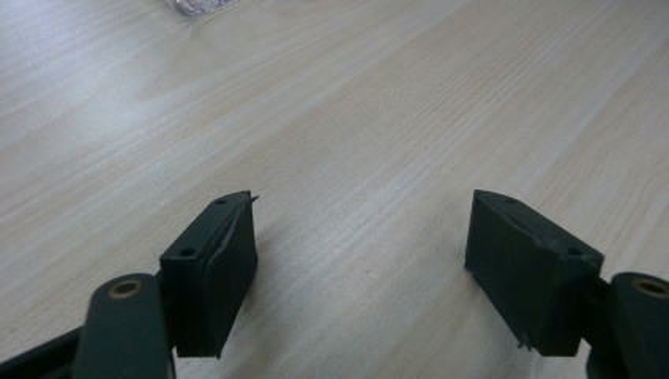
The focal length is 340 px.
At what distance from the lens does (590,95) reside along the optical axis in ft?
0.495

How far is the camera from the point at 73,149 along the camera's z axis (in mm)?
131

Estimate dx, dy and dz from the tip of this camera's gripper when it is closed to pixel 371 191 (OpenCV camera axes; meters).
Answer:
(0.004, -0.007, 0.010)

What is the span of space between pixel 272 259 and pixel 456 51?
13.1 cm

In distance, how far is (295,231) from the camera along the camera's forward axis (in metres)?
0.115

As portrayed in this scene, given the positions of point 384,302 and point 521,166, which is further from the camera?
point 521,166

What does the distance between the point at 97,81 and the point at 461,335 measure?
17.6cm

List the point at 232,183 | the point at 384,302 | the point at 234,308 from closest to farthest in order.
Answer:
the point at 234,308 → the point at 384,302 → the point at 232,183

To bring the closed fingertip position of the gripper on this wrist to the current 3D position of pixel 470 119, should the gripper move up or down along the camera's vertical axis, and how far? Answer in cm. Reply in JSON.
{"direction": "up", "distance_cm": 3.7}

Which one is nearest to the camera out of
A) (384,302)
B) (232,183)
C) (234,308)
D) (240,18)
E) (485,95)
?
(234,308)

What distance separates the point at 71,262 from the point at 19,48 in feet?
0.403

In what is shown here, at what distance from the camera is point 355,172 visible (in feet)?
0.419

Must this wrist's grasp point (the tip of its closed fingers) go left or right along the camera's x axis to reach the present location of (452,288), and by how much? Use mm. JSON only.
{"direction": "right", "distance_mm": 27}

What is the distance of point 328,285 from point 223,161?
0.061 metres

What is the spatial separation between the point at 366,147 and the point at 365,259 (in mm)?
46

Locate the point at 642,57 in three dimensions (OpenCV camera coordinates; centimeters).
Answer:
(14.9, -6.4, 16.5)

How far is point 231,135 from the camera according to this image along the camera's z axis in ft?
0.446

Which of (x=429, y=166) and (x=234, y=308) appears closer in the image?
(x=234, y=308)

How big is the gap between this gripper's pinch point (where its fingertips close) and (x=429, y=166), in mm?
35

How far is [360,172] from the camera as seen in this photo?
0.128 m

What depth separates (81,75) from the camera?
0.499 ft

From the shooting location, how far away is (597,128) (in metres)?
0.141

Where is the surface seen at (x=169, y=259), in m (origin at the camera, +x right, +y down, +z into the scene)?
(-0.030, 0.013, 0.061)

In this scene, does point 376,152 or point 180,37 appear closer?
point 376,152

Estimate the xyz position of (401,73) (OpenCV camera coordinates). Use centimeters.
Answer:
(3.0, -5.3, 15.6)

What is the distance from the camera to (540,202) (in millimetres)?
122
